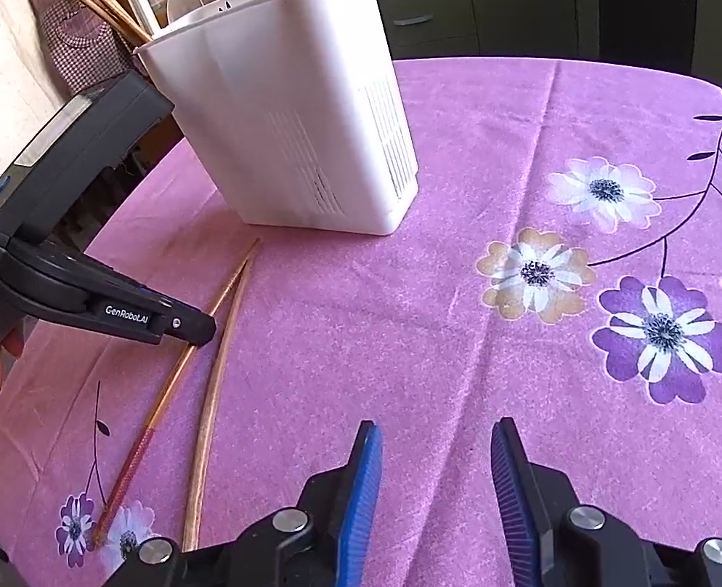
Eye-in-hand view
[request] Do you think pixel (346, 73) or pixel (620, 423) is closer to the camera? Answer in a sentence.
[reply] When pixel (346, 73) and pixel (620, 423) are compared by distance to the camera, the closer is pixel (620, 423).
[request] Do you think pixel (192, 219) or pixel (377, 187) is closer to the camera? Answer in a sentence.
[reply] When pixel (192, 219) and pixel (377, 187) are compared by distance to the camera, the closer is pixel (377, 187).
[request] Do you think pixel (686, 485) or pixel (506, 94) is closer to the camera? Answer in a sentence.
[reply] When pixel (686, 485) and pixel (506, 94) are compared by distance to the camera, the closer is pixel (686, 485).
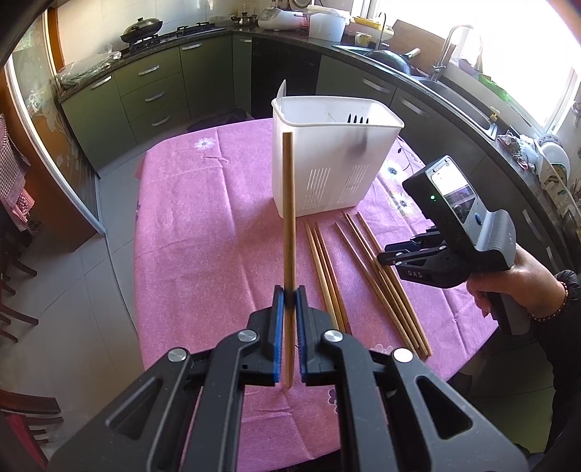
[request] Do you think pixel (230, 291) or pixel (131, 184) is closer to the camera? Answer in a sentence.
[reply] When pixel (230, 291) and pixel (131, 184) are compared by distance to the camera, the closer is pixel (230, 291).
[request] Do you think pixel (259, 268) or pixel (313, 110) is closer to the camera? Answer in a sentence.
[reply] When pixel (259, 268) and pixel (313, 110) are compared by distance to the camera, the closer is pixel (313, 110).
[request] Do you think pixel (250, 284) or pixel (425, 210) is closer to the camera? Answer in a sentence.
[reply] When pixel (250, 284) and pixel (425, 210) are compared by distance to the camera, the closer is pixel (425, 210).
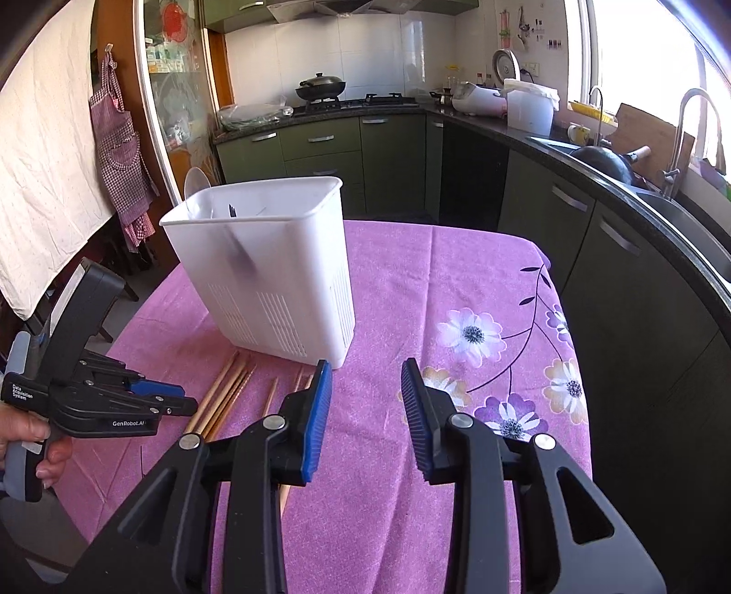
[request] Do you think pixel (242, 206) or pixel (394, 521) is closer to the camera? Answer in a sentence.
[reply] When pixel (242, 206) and pixel (394, 521) are compared by distance to the camera, the closer is pixel (394, 521).
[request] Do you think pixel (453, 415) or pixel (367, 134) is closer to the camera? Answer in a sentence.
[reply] When pixel (453, 415) and pixel (367, 134) are compared by distance to the camera, the closer is pixel (453, 415).
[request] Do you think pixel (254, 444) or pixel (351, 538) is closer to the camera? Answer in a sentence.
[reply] When pixel (254, 444) and pixel (351, 538) are compared by distance to the camera, the closer is pixel (254, 444).
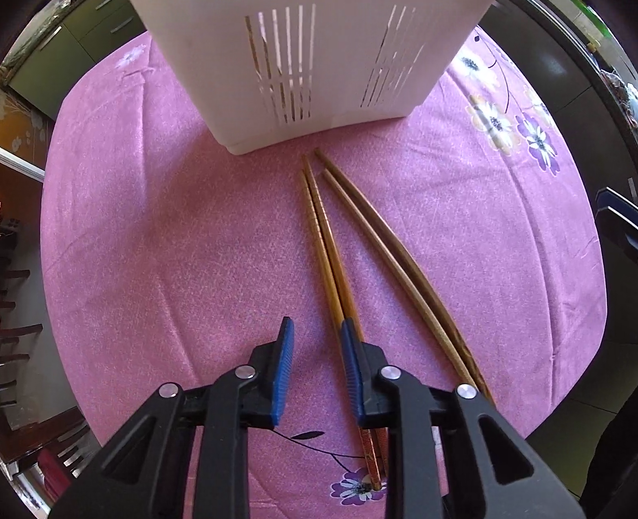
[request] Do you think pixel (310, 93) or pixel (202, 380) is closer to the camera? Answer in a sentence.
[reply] When pixel (310, 93) and pixel (202, 380) are compared by distance to the camera, the closer is pixel (310, 93).
